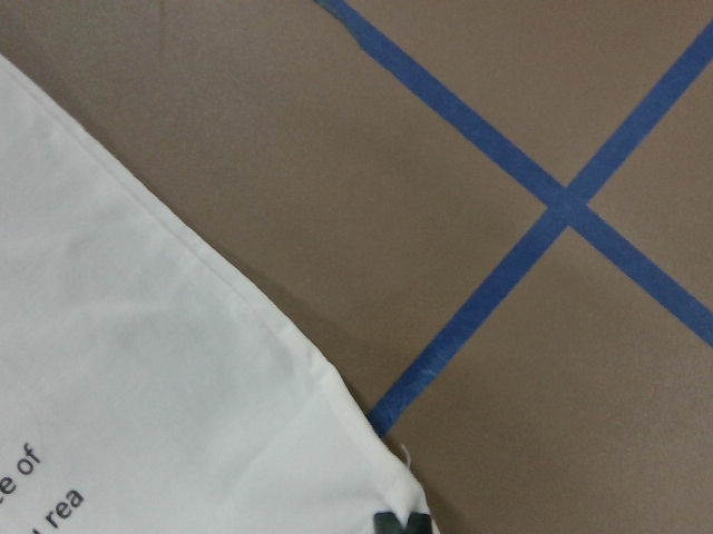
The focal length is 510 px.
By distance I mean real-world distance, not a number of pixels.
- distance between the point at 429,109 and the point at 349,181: 0.042 m.
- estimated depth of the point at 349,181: 0.200 m.
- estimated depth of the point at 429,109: 0.200 m.
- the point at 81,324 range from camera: 0.200 m.
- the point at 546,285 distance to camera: 0.194 m.
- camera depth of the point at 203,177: 0.204 m.
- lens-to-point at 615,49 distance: 0.197 m.
